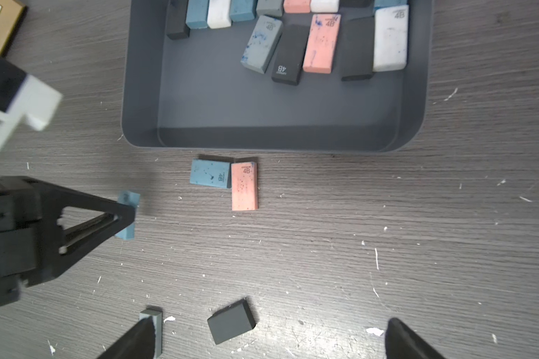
If this image were shown on a transparent display and viewed from its back, is the pink eraser near (324, 29) to the right or left of the dark grey eraser near (230, 322)?
1: right 2: left
Answer: 2
The pink eraser near (324, 29) is not as close as the dark grey eraser near (230, 322) to which side edge of the photo, right or left?
1: right 2: left
Answer: 2
Scrolling through this picture from its lower end, which of the pink eraser near (324, 29) or the dark grey eraser near (230, 322) do you come across first?
1: the pink eraser 2: the dark grey eraser
Answer: 2
